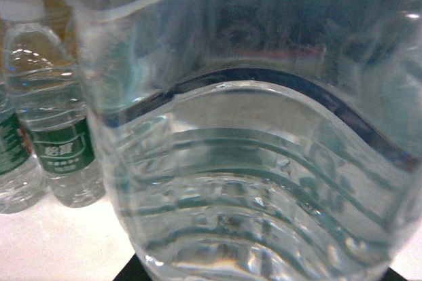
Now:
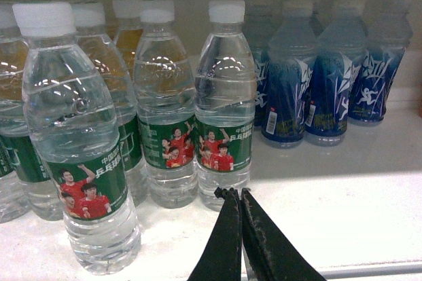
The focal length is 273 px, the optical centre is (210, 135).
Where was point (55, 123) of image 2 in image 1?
out of view
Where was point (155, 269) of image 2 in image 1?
[98, 273]
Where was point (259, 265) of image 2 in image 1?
on the gripper
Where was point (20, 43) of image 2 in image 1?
out of view
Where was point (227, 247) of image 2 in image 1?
on the gripper
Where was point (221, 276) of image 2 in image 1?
on the gripper
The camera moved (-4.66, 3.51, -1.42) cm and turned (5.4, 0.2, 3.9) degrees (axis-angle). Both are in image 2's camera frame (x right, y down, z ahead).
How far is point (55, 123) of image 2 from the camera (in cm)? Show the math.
Match in image 1: out of view, so can't triangulate
Depth ~ 18.1 cm
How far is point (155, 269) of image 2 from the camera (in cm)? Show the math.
Match in image 1: (98, 273)
Lens distortion: small
Without the rotation = (98, 273) rotated by (-5.4, -0.2, -3.9) degrees = (102, 315)
Parallax in x = 102 - 155 = -53 px
Pixels from centre = 102 - 210 = -108 px
Depth = (focal length * move right - pixels from centre * move ahead) / parallax = (273 * (-4.66) - (-108) * (-1.42)) / (-53) = (-1272.18 - 153.36) / (-53) = -1425.54 / (-53) = 26.9 cm
